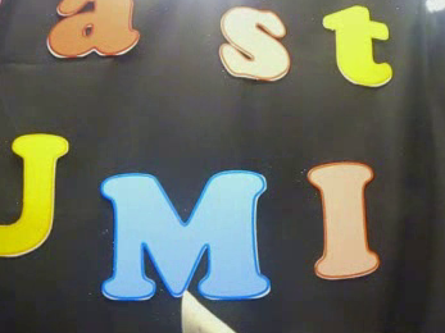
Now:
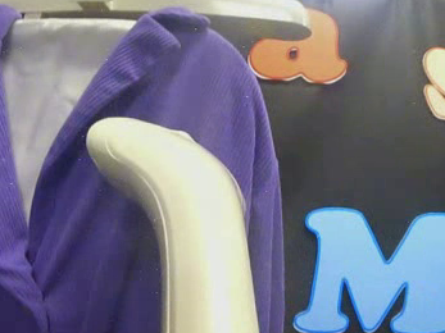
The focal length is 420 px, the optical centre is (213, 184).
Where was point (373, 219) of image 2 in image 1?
[168, 182]
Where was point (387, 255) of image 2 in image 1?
[185, 217]
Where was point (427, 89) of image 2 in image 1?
[224, 48]
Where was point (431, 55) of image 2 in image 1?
[231, 16]
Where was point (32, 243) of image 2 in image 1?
out of view
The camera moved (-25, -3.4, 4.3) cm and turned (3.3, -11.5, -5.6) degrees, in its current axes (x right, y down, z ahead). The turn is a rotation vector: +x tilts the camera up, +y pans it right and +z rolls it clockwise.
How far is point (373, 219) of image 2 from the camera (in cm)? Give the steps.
Match in image 1: (168, 182)
Lens distortion: too large to triangulate
Estimated depth ≈ 79.4 cm
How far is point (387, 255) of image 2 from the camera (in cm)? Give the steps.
Match in image 1: (185, 217)
Lens distortion: too large to triangulate
Estimated depth ≈ 77.1 cm
